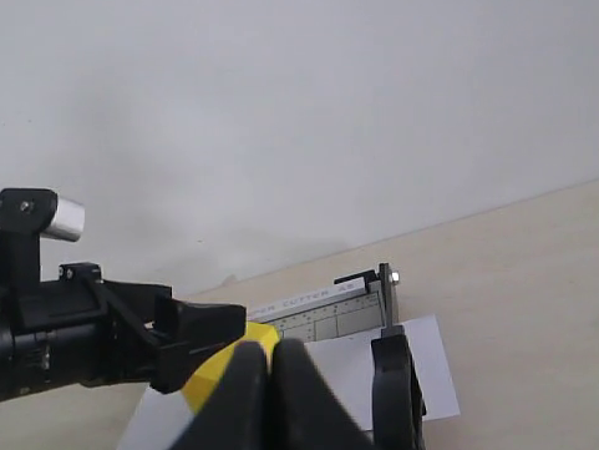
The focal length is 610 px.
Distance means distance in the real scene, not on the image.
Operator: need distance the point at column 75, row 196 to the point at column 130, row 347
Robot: About 41.5 cm.
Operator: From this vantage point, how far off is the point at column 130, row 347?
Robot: Somewhere near 34.0 cm.
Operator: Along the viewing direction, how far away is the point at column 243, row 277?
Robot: Around 75.4 cm.
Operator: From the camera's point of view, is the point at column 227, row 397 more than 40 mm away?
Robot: Yes
